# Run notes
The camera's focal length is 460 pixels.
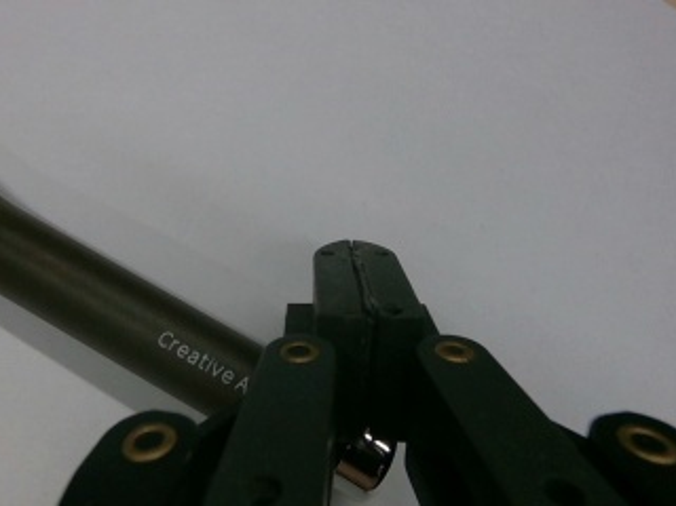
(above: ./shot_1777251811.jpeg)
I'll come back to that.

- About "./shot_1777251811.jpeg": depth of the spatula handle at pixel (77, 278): 0.098 meters
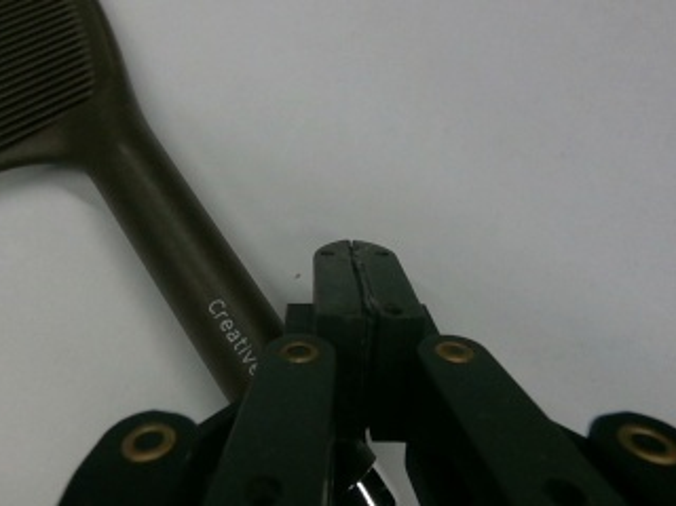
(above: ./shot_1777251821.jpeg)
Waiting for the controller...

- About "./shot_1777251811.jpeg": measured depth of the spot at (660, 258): 0.173 meters
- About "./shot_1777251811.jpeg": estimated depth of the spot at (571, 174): 0.182 meters
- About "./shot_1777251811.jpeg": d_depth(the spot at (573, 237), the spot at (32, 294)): 0.069 meters
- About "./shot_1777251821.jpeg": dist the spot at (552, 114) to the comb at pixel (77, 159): 0.149 meters
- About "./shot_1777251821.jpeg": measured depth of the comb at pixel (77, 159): 0.094 meters
